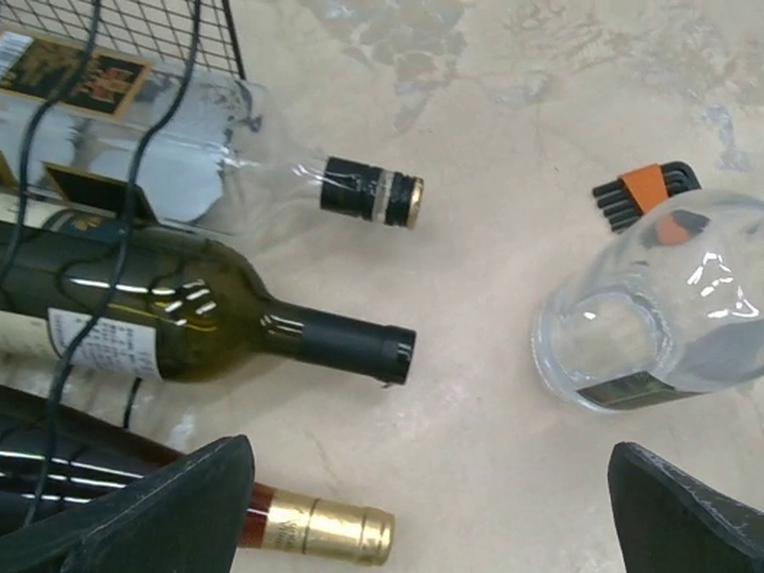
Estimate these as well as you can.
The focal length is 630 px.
On the horizontal interval spanning the centers of the gold-capped wine bottle at (324, 528) and the dark green bottle at (201, 326), which end, right or left, is the dark green bottle at (201, 326) at? Left.
If the dark green bottle at (201, 326) tows the gold-capped wine bottle at (324, 528) behind it, which way is the pair heading in the image, left or right? Left.
With scissors working down from the picture's top, which of the gold-capped wine bottle at (324, 528) or the dark green bottle at (201, 326) do they reach first? The dark green bottle.
